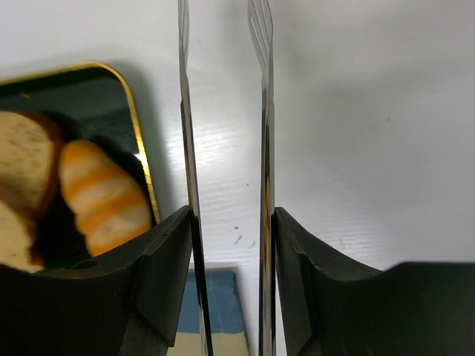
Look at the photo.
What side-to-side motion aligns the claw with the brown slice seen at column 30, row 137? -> In the left-right direction, the brown slice seen at column 30, row 137 is displaced from the claw by 173 mm to the left.
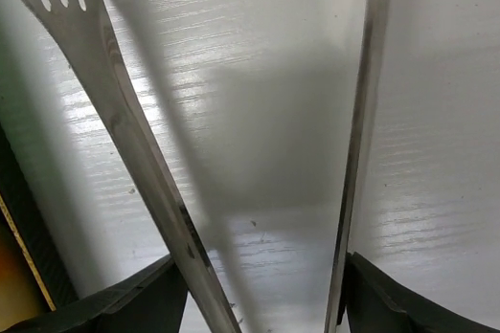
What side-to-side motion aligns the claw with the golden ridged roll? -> In the left-right direction, the golden ridged roll is displaced from the claw by 91 mm to the left.
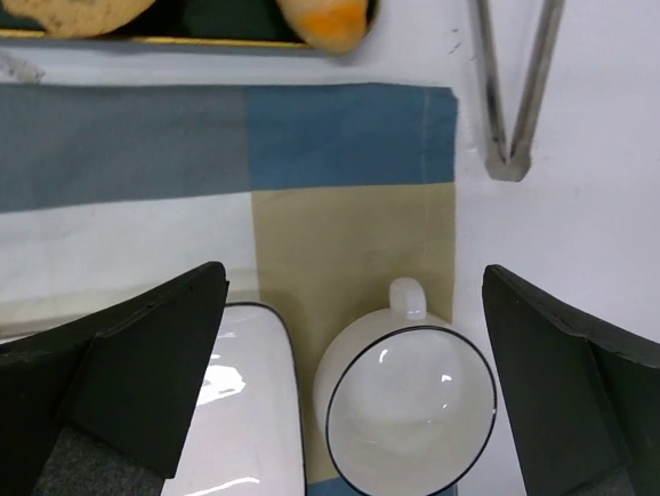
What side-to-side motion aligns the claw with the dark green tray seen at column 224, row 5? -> In the left-right direction, the dark green tray is displaced from the claw by 76 mm to the left.
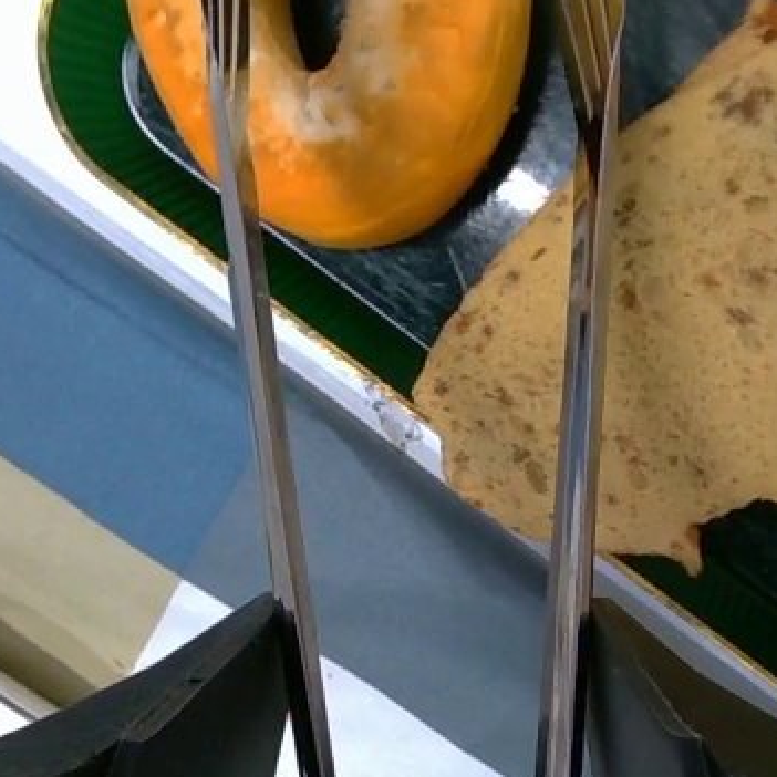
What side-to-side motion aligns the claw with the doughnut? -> In the left-right direction, the doughnut is displaced from the claw by 15 mm to the left.
